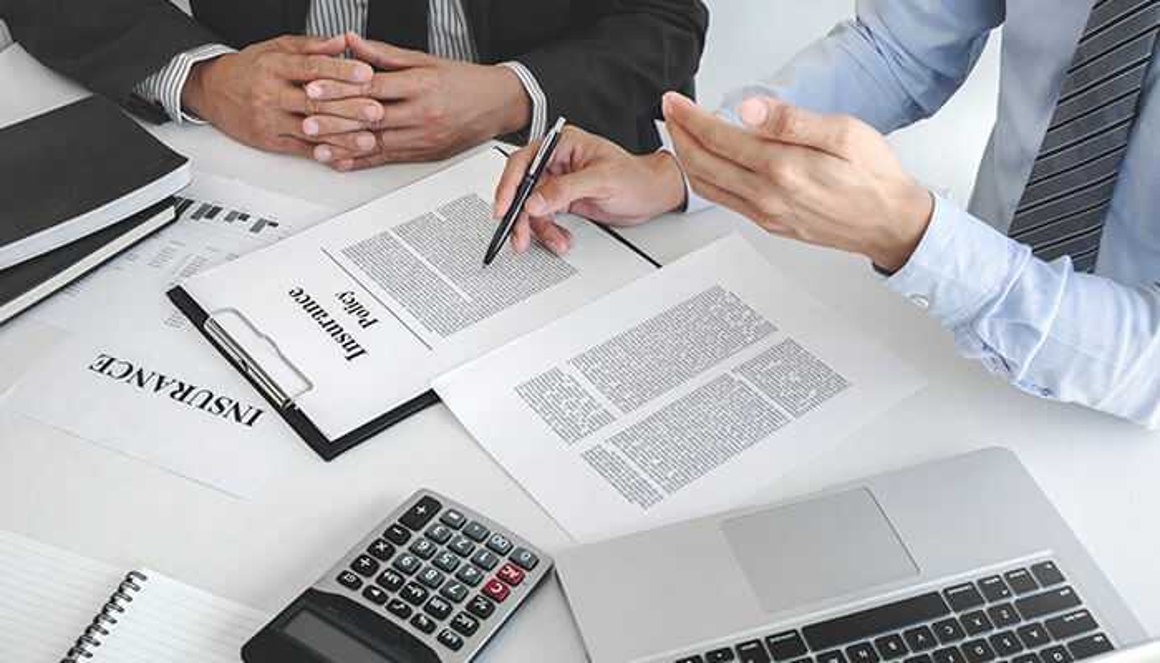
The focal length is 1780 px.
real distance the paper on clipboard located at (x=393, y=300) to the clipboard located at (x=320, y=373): 8.8 centimetres
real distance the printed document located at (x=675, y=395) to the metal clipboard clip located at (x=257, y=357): 28.3 centimetres
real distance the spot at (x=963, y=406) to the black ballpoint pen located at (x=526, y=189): 34.6 centimetres
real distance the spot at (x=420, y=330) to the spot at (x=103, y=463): 23.1 centimetres
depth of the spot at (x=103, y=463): 113.8 centimetres
